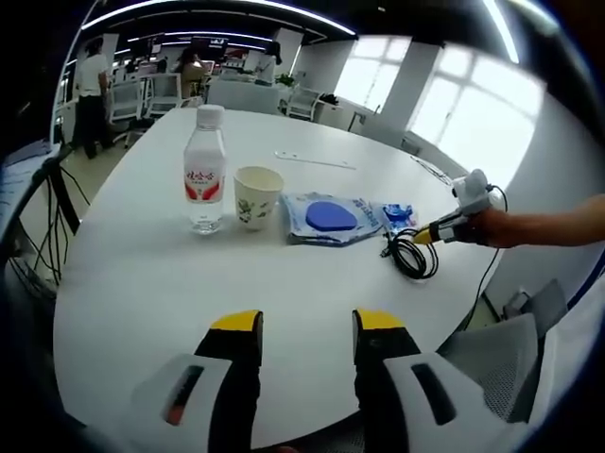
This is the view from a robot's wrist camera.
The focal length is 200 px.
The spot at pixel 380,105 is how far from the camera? Maybe 2887 mm.
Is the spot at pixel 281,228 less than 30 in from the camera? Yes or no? Yes.
